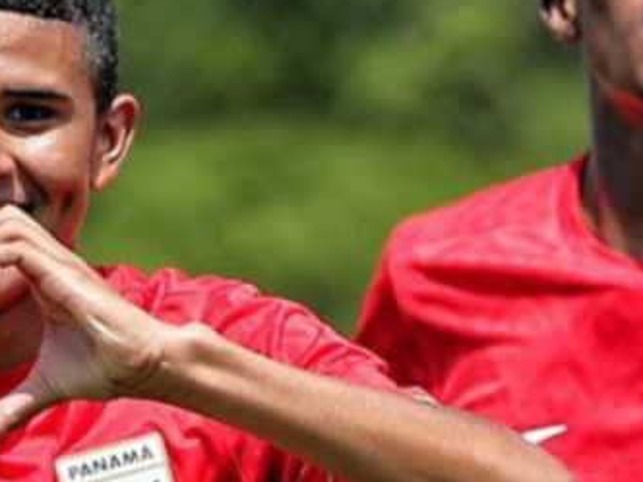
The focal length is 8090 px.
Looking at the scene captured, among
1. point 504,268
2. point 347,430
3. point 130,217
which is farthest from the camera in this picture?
point 130,217

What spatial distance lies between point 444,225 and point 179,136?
14.9 m

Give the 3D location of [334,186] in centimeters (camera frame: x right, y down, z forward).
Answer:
(5, -21, 3069)

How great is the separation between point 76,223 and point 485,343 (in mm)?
2993

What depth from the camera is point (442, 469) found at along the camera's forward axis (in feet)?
39.6

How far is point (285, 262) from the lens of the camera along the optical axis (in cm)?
2964

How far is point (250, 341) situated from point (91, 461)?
1.03 feet

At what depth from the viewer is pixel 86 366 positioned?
1190 centimetres

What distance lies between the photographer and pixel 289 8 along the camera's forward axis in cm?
3244

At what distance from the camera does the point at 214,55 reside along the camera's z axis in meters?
32.0

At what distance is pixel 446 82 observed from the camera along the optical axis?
1259 inches

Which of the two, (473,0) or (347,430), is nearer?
(347,430)

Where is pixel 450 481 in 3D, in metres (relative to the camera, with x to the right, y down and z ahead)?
(0.19, 0.36, 12.09)

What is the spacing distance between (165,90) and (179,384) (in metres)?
19.8

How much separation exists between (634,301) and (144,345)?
12.7 ft

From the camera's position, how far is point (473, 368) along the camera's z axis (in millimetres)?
15665

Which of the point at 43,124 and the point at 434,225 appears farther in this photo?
the point at 434,225

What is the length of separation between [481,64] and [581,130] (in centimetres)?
86

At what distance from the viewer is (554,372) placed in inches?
611

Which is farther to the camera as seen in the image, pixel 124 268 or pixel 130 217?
pixel 130 217

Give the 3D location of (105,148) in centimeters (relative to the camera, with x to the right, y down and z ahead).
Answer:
(-35, -15, 1310)

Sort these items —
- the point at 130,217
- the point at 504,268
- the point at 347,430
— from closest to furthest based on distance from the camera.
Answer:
the point at 347,430, the point at 504,268, the point at 130,217

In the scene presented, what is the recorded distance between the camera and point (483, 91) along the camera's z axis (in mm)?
31845
